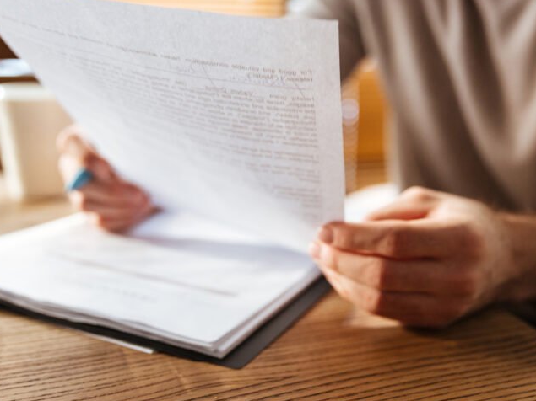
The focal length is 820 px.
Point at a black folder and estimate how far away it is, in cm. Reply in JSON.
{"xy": [230, 359], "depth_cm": 45.8}
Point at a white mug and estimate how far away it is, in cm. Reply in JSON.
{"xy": [27, 137], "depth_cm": 75.5}
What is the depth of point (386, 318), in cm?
51.5
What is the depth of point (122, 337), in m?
0.475
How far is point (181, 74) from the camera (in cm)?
46.0
